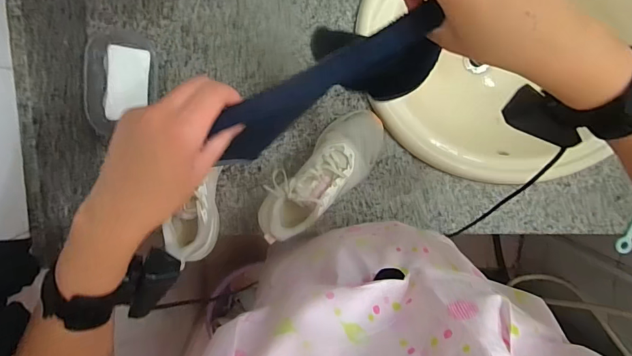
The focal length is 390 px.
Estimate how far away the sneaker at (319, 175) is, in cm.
60.5
